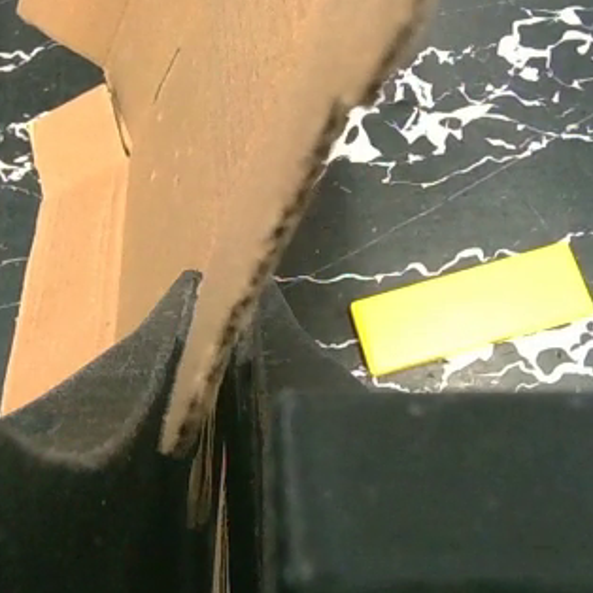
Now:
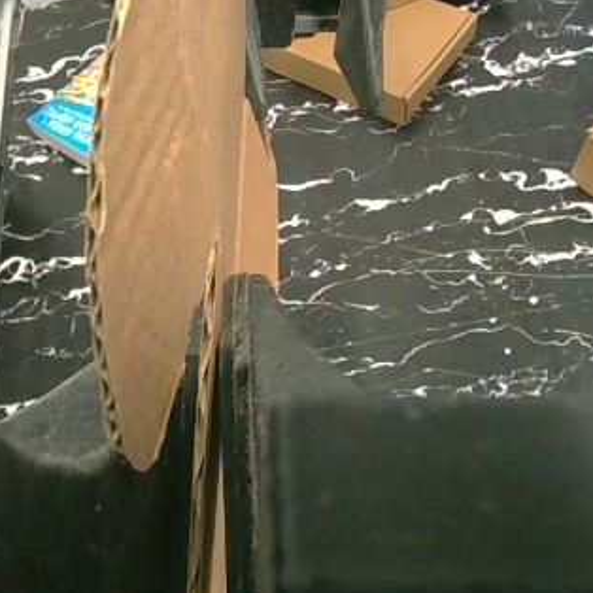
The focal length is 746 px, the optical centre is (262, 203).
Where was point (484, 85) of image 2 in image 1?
out of view
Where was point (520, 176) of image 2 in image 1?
out of view
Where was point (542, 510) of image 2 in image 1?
on the gripper
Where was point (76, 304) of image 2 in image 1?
out of view
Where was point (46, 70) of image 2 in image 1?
out of view
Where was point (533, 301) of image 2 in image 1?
out of view
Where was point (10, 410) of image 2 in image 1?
out of view
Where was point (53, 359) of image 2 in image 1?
out of view
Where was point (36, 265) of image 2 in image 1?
out of view
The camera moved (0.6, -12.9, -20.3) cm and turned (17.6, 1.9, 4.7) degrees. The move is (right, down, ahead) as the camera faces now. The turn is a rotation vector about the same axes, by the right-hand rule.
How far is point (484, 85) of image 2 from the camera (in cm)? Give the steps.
In image 1: out of view, so can't triangulate
Depth by eye ≈ 71.1 cm
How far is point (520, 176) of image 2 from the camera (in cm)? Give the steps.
In image 1: out of view, so can't triangulate
Depth by eye ≈ 64.5 cm
